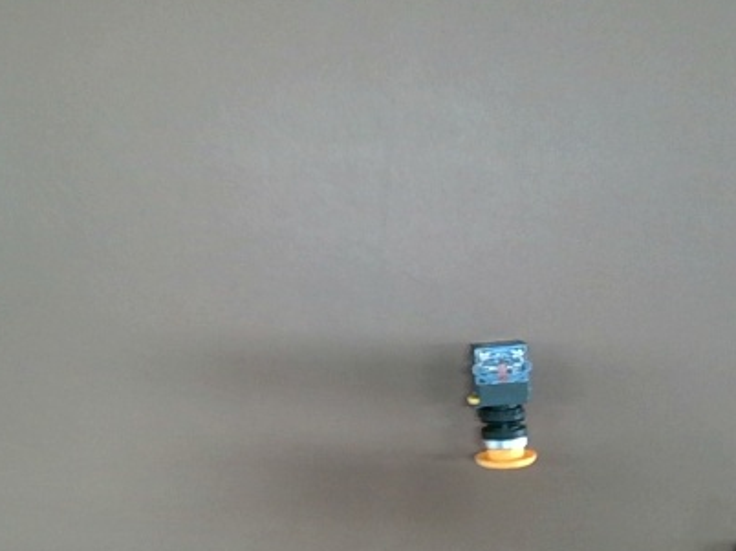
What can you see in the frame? There's one push-button switch with an orange mushroom-style cap, a black threaded neck and a dark contact block.
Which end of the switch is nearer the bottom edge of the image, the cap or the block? Cap
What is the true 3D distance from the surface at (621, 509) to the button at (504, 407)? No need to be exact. 11 cm.
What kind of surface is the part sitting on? A plain grey-brown surface
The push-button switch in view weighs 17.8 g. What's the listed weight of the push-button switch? The push-button switch weighs 17.8 g.
